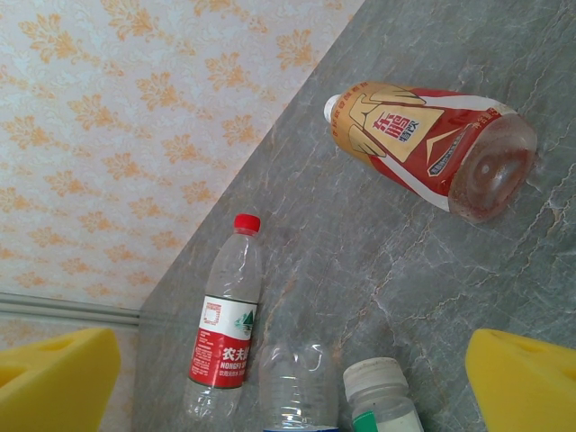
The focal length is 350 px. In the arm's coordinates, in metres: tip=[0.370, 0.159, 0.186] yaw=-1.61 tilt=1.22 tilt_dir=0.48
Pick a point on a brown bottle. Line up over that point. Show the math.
Brown bottle: pixel (461, 148)
Spot straight below the gripper: (555, 372)
Error right in the image ≈ 0.012 m, ignoring height (the point only appears left of the landing spot because of the viewpoint)
Error up in the image ≈ 0.110 m
Image right, in the arm's axes = (cos(yaw), sin(yaw)) = (cos(-1.61), sin(-1.61)) = (-0.039, -0.999)
Image up, in the arm's axes = (-sin(yaw), cos(yaw)) = (0.999, -0.039)
Move = error right * image right + error up * image up = 0.012 * (-0.039, -0.999) + 0.110 * (0.999, -0.039) = (0.109, -0.016) m
Goal = tip + move = (0.370, 0.159) + (0.109, -0.016) = (0.479, 0.143) m
Distance to move = sqrt(0.109^2 + (-0.016)^2) = 0.110 m
Lined up before the move (within 0.02 m)? 0.110 >= 0.02, so no
